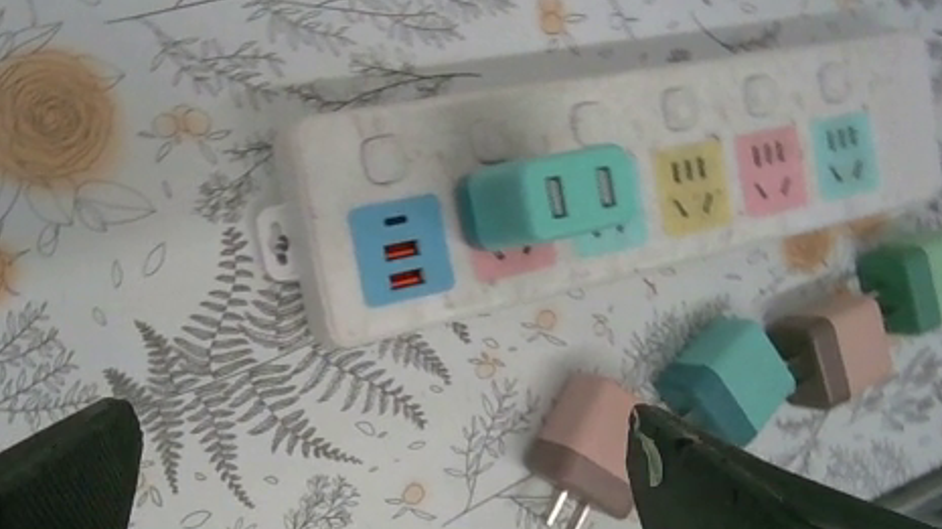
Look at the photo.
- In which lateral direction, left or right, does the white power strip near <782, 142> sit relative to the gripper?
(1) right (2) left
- (1)
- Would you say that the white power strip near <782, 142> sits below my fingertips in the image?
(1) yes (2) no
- (2)
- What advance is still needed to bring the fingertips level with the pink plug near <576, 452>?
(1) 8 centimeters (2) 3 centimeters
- (1)
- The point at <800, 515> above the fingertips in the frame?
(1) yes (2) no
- (2)
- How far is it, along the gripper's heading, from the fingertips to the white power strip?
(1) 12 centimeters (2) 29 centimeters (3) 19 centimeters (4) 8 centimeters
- (3)
